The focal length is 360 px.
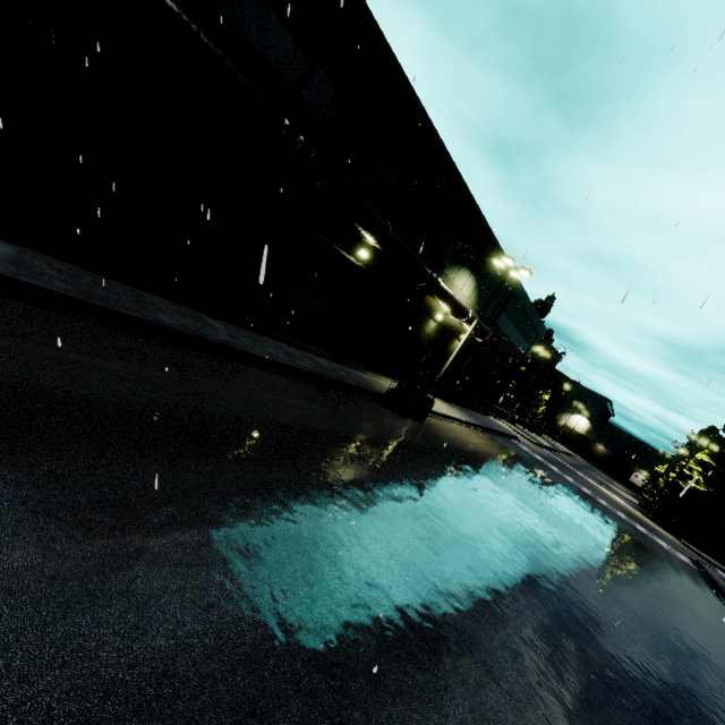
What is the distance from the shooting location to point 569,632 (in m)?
6.74

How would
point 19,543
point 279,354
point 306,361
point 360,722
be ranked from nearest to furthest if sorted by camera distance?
point 19,543
point 360,722
point 279,354
point 306,361

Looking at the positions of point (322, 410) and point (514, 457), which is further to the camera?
point (514, 457)

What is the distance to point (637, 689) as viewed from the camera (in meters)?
6.28

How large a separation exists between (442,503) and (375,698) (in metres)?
5.92

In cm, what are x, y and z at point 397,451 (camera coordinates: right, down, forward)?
(103, 266, 1085)

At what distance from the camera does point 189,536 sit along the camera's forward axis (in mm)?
3943

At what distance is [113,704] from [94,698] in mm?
127

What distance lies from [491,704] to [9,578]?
496cm

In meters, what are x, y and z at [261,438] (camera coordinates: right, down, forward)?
(-1.91, 1.44, 6.83)

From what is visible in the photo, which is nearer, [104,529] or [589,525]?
[104,529]

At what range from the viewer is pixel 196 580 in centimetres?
352

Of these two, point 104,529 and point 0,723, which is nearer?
point 0,723

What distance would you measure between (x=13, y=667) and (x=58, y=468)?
1.96 metres

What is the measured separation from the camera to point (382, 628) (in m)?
4.30

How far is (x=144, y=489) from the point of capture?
13.7 feet

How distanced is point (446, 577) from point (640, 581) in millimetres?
11904

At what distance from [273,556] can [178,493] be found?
54.7 inches

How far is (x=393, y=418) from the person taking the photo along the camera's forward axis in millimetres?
14523

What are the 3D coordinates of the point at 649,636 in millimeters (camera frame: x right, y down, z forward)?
(6994, 6662, 8828)

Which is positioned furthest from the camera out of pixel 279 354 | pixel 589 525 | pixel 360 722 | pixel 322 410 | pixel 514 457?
pixel 514 457

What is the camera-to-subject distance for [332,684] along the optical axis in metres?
3.35

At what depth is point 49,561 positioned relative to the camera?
296 cm
